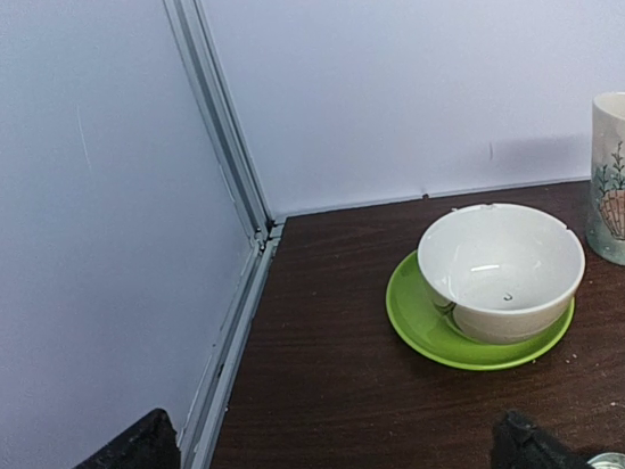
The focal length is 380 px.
the white bowl at pixel (502, 268)-to-spot at pixel (208, 84) depth gap: 13.3 centimetres
the spot at pixel (71, 134) distance to camera: 22.8 centimetres
direct distance the green saucer at pixel (412, 321)–the white bowl at pixel (502, 268): 8.6 centimetres
